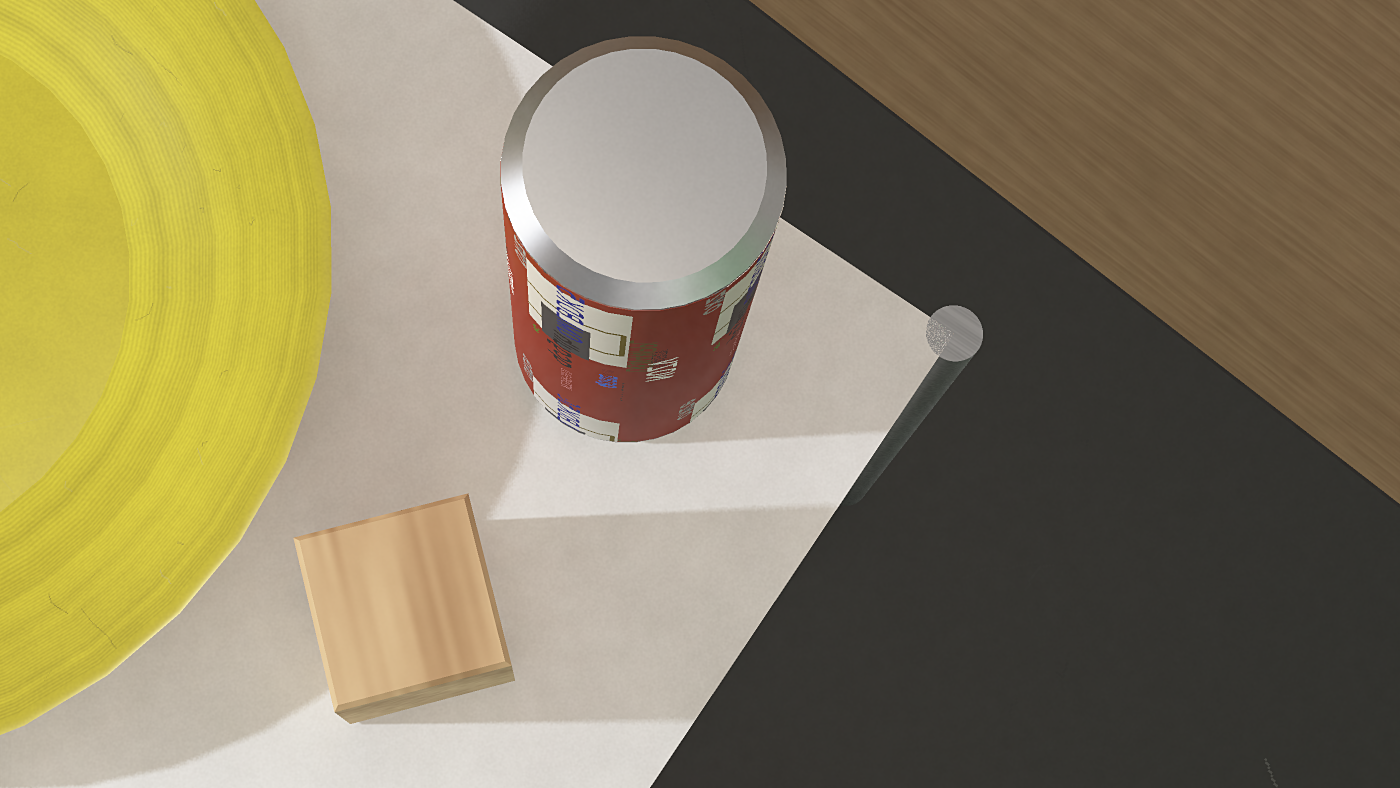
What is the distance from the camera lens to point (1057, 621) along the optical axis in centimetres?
74.6

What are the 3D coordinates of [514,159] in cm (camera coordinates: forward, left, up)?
(40.8, 3.4, 4.3)

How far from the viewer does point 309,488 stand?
0.526 m

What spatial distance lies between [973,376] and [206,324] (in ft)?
1.048

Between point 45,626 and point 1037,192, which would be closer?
point 45,626

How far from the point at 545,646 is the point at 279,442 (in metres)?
0.078

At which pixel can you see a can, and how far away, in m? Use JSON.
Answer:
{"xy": [636, 231], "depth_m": 0.405}

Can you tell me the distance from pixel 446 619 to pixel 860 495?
27.3 cm

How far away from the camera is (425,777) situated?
513mm

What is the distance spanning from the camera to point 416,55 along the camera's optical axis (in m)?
0.550

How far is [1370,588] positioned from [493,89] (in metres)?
0.373

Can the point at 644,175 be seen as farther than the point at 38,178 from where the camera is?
No

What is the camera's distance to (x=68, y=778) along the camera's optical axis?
1.667ft

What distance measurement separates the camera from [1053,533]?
2.467 ft

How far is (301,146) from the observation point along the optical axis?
20.42 inches

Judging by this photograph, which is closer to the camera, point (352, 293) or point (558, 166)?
point (558, 166)

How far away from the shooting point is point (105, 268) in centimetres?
53.0

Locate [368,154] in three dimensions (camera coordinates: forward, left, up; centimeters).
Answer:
(54.4, 8.1, 5.9)
